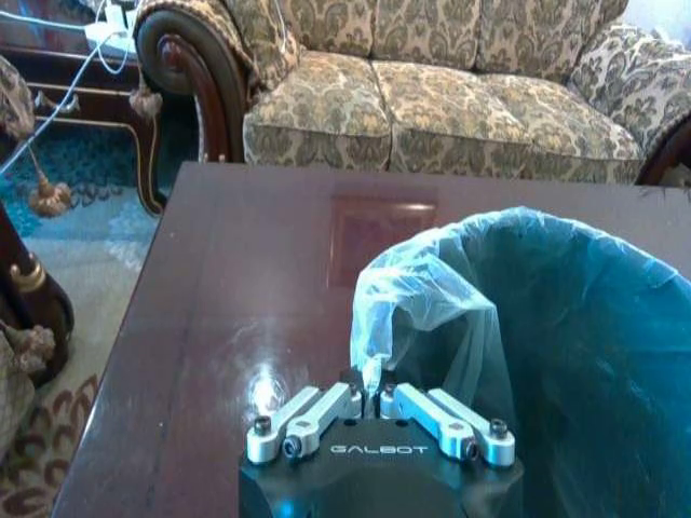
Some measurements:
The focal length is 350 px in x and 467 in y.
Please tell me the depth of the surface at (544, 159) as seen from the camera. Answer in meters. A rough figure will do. 1.35
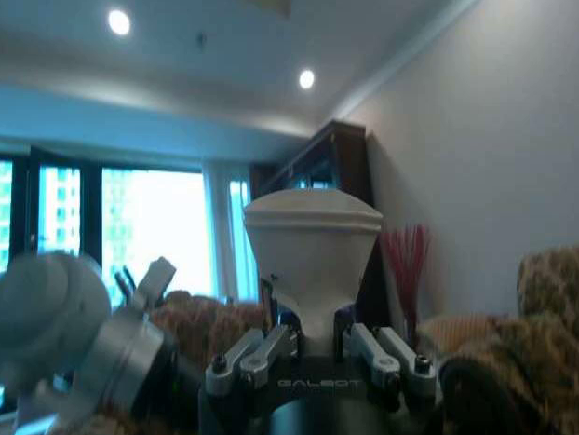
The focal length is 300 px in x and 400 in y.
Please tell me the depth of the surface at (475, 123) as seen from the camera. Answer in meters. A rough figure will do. 2.09
